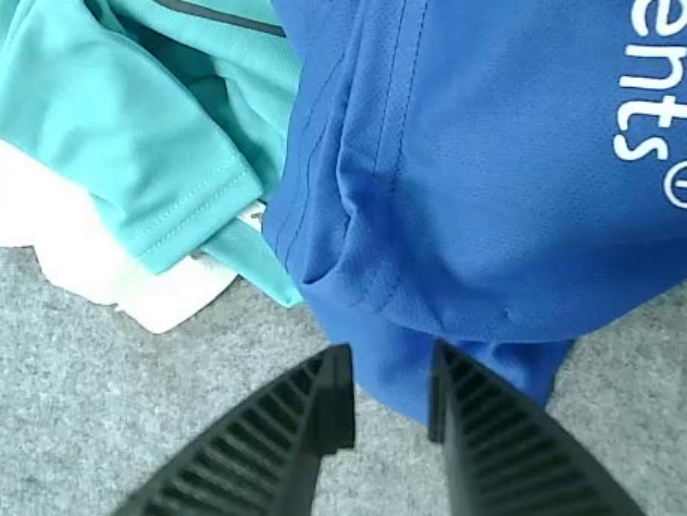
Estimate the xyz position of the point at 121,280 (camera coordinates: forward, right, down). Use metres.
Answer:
(0.272, -0.087, 0.009)

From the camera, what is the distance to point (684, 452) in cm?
21.0

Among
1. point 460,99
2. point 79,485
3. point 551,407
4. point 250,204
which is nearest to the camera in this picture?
point 460,99

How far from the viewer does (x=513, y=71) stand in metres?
0.174

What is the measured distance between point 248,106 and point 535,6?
0.401 ft

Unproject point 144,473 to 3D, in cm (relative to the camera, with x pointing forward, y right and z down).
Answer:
(30.1, -8.6, 9.3)

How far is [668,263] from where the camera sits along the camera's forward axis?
0.186 m

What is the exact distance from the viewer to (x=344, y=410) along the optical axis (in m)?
0.122

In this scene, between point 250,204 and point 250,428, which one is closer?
point 250,428

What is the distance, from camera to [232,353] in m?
0.283

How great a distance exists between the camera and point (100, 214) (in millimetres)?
264

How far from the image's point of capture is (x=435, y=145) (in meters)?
0.189

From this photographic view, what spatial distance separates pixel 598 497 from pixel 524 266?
10.2cm

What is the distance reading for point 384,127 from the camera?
0.195 m

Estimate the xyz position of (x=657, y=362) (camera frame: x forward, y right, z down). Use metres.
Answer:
(0.215, 0.103, 0.034)

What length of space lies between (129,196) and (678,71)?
187mm

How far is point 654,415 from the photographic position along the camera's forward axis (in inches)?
8.44

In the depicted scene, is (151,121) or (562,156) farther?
(151,121)

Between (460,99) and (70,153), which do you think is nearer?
(460,99)

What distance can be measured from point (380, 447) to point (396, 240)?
10.5cm

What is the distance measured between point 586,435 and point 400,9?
5.91 inches

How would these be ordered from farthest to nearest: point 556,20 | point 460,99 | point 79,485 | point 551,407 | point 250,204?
point 79,485 > point 250,204 > point 551,407 > point 460,99 > point 556,20

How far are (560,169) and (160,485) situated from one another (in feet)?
0.419
